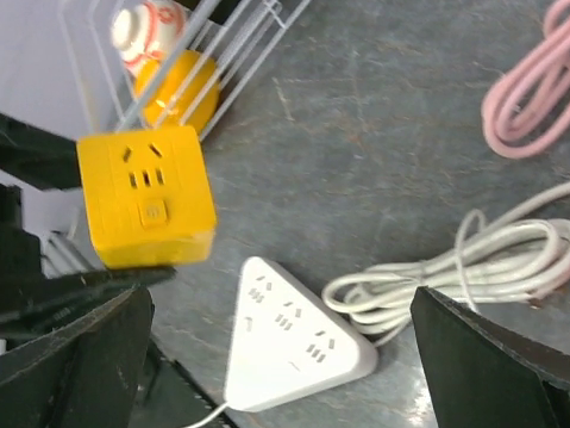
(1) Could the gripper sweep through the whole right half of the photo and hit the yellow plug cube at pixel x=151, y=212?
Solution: no
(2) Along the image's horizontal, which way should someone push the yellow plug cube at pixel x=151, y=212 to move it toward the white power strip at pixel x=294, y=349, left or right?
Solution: right
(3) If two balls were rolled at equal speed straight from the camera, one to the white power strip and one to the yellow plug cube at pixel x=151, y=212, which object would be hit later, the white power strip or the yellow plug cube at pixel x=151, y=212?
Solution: the white power strip
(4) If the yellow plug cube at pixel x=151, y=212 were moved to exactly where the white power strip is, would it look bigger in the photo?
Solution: no
